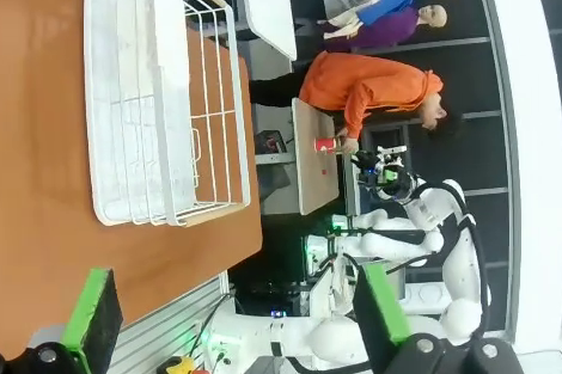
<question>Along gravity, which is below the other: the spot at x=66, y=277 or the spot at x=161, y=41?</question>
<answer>It's the spot at x=66, y=277.</answer>
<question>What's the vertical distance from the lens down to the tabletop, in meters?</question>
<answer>It's 0.445m up.</answer>
